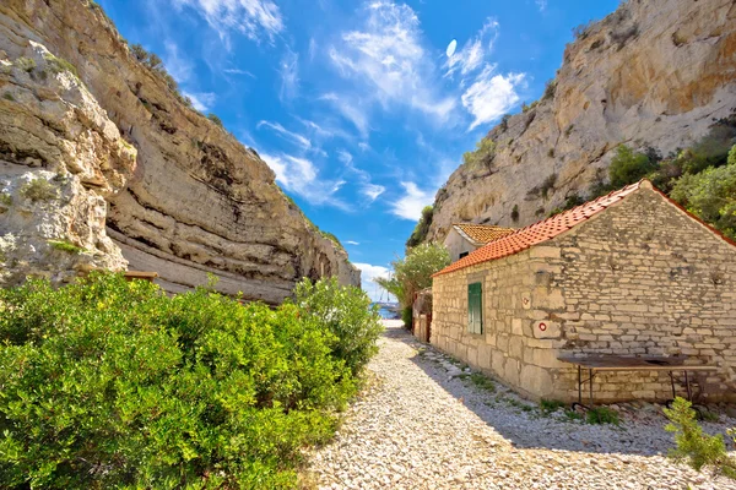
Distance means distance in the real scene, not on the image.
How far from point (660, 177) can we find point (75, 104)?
94.2 feet

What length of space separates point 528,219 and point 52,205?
31407 mm

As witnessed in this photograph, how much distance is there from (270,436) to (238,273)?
18698mm

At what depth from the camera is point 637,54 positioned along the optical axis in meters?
23.9

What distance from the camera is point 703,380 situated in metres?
6.57

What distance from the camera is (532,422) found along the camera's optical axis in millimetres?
5500

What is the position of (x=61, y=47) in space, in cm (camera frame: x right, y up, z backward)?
(-1186, 768, -1230)

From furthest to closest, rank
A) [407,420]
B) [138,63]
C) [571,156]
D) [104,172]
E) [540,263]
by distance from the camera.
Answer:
[571,156]
[138,63]
[104,172]
[540,263]
[407,420]

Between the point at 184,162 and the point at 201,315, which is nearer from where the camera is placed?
the point at 201,315

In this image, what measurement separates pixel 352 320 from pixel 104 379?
5.44 metres

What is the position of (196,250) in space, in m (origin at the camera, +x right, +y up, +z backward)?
(-9.54, -0.31, -17.69)

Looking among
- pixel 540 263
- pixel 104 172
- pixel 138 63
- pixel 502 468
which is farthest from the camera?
pixel 138 63

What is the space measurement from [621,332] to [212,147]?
70.1 feet

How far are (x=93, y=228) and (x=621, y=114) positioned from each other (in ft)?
111

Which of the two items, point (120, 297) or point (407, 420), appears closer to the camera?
point (120, 297)

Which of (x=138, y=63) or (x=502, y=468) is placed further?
(x=138, y=63)

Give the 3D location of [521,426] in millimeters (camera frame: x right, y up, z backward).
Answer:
(2569, -3039, -5293)

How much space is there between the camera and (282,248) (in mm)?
23016

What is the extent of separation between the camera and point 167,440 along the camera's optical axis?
235 cm

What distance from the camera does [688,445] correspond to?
2279 mm

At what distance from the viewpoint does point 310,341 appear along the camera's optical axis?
17.9 feet

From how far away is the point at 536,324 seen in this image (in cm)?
643

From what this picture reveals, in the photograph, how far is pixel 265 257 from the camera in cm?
2166
